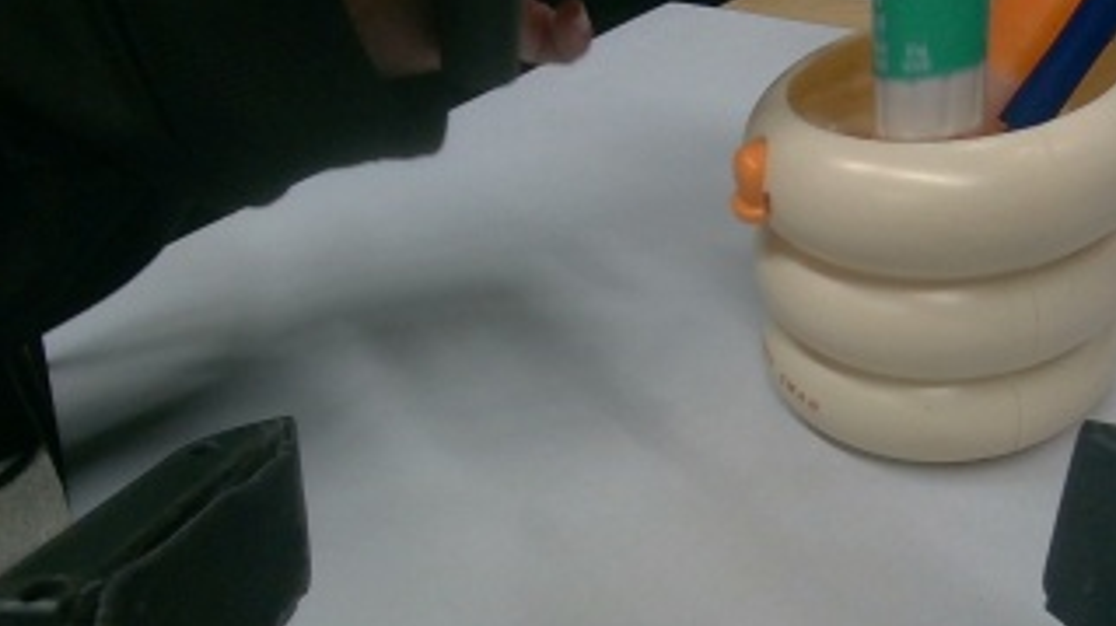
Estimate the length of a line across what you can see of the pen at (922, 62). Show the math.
True size: about 2.3 cm
Edge pixels: (876, 62), (981, 62)
Size in pixels = 981 - 876 = 105 px
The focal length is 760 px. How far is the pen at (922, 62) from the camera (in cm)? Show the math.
Depth = focal length * true size / size in pixels = 760 * 2.3 / 105 = 16.6 cm
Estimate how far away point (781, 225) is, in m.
0.193
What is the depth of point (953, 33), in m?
0.168
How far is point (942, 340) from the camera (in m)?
0.185
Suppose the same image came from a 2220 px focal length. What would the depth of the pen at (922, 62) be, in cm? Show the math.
Depth = focal length * true size / size in pixels = 2220 * 2.3 / 105 = 48.6 cm
